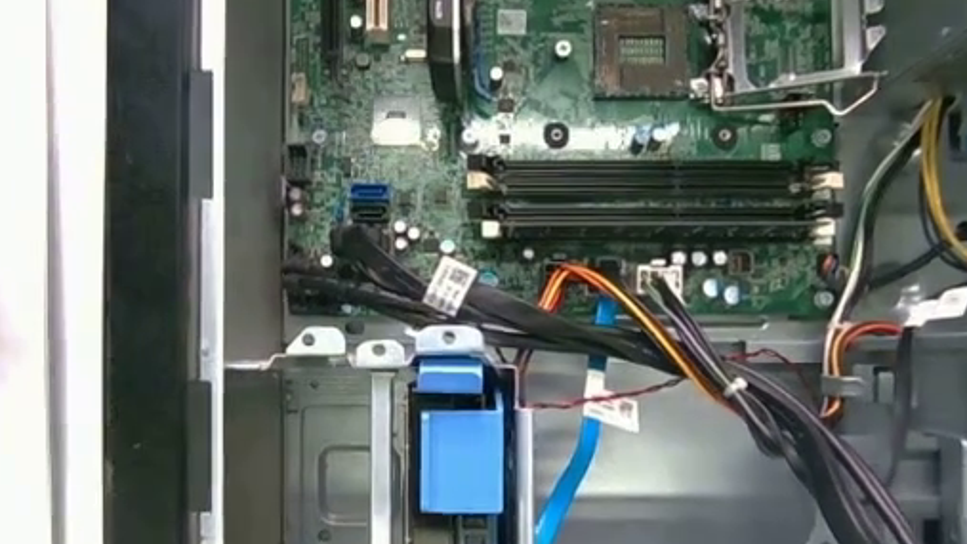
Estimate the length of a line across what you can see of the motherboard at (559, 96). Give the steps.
Actual size ~ 22.4 cm
Opposite edges: (290, 96), (800, 96)
Size in the image = 800 - 290 = 510 px
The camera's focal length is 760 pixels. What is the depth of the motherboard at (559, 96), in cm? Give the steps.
Depth = focal length * actual size / size in the image = 760 * 22.4 / 510 = 33.4 cm
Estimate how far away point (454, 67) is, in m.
0.277
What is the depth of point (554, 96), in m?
0.340
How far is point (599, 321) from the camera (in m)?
0.299
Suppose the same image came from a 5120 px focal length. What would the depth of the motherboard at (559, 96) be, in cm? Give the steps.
Depth = focal length * actual size / size in the image = 5120 * 22.4 / 510 = 224.9 cm
